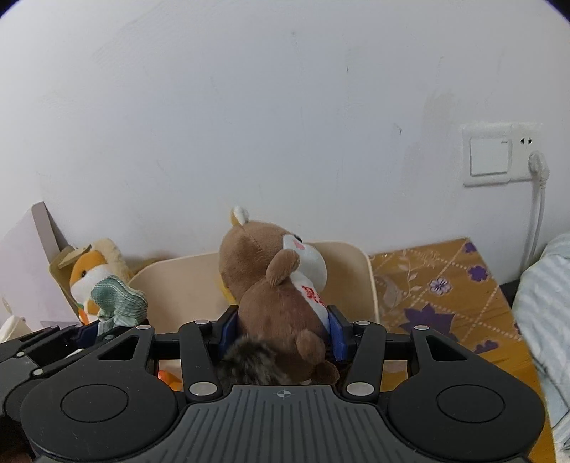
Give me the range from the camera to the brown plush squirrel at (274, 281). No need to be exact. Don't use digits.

Twelve centimetres.

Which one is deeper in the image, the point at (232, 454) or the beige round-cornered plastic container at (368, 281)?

The beige round-cornered plastic container at (368, 281).

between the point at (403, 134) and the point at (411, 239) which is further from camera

The point at (411, 239).

